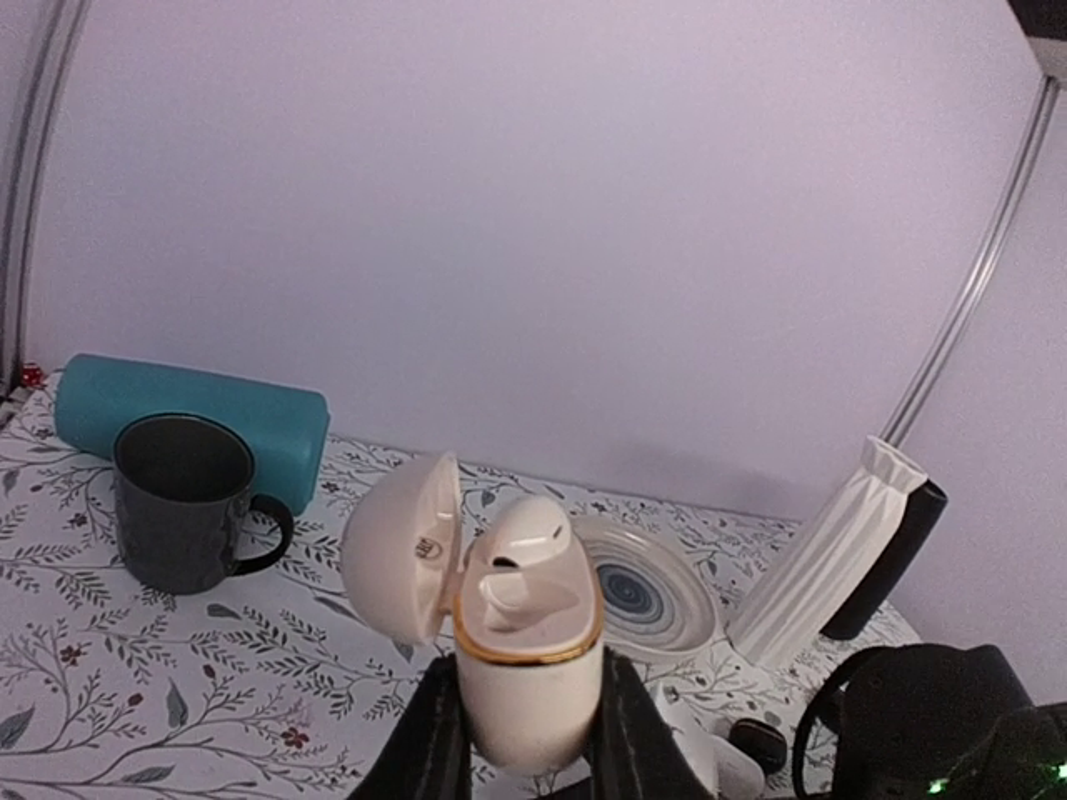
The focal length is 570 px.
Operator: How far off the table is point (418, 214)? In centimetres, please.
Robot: Point (418, 214) is 23.5 centimeters above the table.
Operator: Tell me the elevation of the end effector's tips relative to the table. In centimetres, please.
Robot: The fingertips are 22.9 centimeters off the table.
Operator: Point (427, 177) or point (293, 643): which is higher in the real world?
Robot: The one that's higher is point (427, 177).
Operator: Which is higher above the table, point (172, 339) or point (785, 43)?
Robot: The one that's higher is point (785, 43).
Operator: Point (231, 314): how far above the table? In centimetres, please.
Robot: Point (231, 314) is 9.7 centimeters above the table.
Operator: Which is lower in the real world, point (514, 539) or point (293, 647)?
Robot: The one that's lower is point (293, 647).
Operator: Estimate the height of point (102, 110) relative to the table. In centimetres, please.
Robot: Point (102, 110) is 24.6 centimeters above the table.
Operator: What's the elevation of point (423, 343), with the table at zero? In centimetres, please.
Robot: Measured up from the table, point (423, 343) is at 11.9 centimeters.
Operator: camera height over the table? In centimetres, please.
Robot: The camera is 30.5 centimeters above the table.
